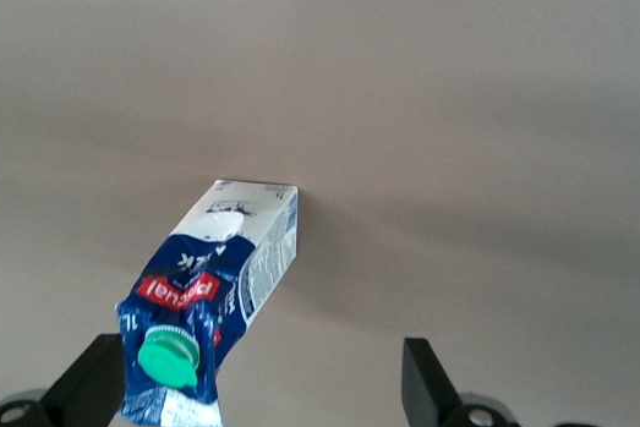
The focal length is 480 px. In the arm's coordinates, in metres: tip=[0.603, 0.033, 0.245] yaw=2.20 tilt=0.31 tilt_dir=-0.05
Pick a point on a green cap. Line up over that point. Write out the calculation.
Green cap: at (169, 349)
Going straight down, the gripper lands at: (341, 147)
Offset right in the image ≈ -0.066 m
Offset up in the image ≈ -0.053 m
Image right, in the arm's axes = (cos(yaw), sin(yaw)) = (cos(2.20), sin(2.20)) = (-0.589, 0.808)
Image up, in the arm's axes = (-sin(yaw), cos(yaw)) = (-0.808, -0.589)
Move = offset right × image right + offset up × image up = -0.066 × (-0.589, 0.808) + (-0.053) × (-0.808, -0.589) = (0.082, -0.022) m
Goal = tip + move = (0.603, 0.033) + (0.082, -0.022) = (0.685, 0.011) m
Distance to move = √(0.082² + (-0.022)²) = 0.085 m
Lined up before moving (within 0.02 m)? 0.085 ≥ 0.02, so no
